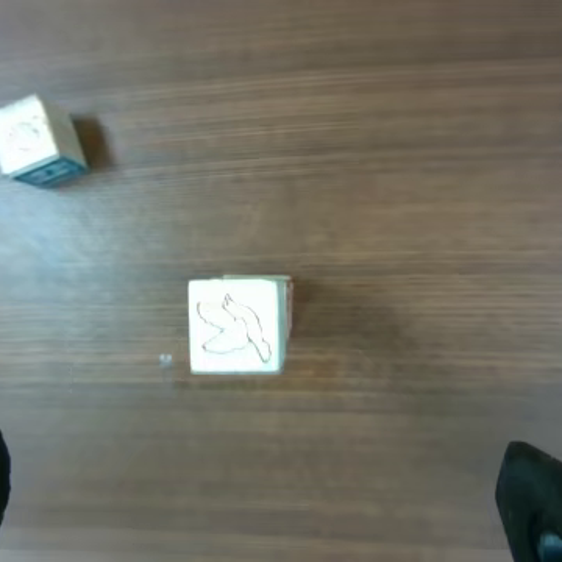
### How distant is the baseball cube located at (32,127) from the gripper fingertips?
0.210 metres

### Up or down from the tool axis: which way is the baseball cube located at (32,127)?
up

